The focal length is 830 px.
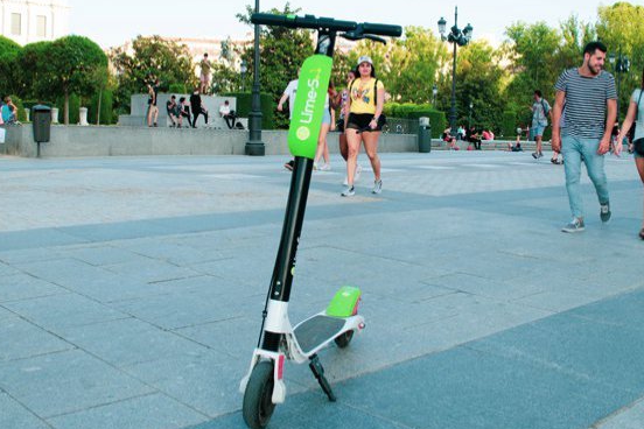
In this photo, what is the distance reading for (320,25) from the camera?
3093 mm

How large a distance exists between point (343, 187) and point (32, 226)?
555 cm

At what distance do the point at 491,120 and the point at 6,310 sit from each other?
74.9 meters

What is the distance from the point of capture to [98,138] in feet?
66.9

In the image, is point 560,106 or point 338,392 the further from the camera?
point 560,106

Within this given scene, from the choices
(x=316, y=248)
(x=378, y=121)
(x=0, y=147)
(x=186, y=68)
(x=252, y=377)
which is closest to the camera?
(x=252, y=377)

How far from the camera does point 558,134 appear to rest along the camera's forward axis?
8.34 metres

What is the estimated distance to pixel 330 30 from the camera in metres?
3.09

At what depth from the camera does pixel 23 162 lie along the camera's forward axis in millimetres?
16758

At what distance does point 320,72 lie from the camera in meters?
2.98

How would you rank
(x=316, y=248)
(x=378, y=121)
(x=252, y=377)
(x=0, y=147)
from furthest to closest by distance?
(x=0, y=147) > (x=378, y=121) > (x=316, y=248) > (x=252, y=377)

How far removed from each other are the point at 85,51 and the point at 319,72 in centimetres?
6434

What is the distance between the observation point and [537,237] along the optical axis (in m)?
7.69

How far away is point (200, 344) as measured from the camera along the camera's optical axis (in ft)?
12.8

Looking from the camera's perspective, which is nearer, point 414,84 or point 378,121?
point 378,121

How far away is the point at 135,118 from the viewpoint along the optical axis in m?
35.4

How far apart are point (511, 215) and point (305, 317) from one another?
5.41 metres

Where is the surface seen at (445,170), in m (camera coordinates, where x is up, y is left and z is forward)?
(0.90, -2.52, 17.07)

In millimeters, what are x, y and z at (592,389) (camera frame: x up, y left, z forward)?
(-717, -1103, 3399)

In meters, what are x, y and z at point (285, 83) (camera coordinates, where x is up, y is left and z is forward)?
(9.30, 2.60, 59.13)

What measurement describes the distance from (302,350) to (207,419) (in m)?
0.43

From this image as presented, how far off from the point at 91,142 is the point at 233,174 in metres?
7.25

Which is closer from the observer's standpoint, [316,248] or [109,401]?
[109,401]
